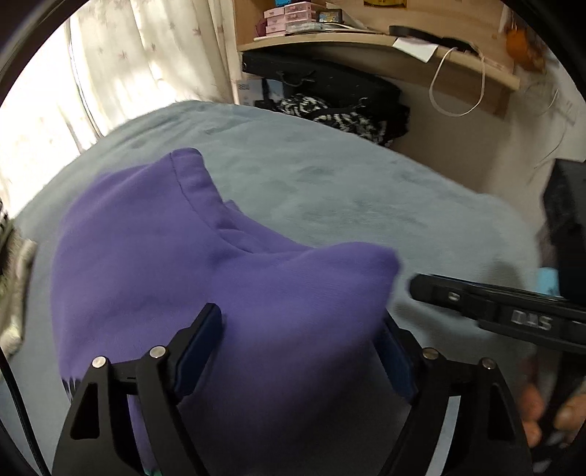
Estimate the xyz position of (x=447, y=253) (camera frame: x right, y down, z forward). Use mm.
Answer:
(179, 6, 216)

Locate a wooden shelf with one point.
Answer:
(366, 40)

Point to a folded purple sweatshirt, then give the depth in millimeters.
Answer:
(175, 264), 137 millimeters

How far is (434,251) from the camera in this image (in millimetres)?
221

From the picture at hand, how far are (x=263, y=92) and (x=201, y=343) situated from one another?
3.822 feet

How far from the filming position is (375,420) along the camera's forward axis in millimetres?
98

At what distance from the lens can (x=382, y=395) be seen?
0.104 m

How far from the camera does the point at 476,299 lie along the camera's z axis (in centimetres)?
11.0

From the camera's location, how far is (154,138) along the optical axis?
0.522 meters

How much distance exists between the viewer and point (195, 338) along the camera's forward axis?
82mm

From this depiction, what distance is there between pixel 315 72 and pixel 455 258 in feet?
2.651

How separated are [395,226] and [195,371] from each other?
25.0cm

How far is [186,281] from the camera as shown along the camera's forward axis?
13.1 cm

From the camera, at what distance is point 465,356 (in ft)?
0.433

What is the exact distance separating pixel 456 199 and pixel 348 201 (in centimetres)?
18.4

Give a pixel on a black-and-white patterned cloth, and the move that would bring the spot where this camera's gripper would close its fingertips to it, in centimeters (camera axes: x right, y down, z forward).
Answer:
[329,113], offset (13.2, -51.1, 55.7)

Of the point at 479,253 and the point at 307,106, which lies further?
the point at 307,106

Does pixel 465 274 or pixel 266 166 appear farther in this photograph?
pixel 266 166

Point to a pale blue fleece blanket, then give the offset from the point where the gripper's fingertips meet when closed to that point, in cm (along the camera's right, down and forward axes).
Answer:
[348,182], offset (8.1, -13.0, 18.0)

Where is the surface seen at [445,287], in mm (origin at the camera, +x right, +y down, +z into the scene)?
(108, 28, 132)

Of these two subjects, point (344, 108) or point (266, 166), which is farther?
point (344, 108)
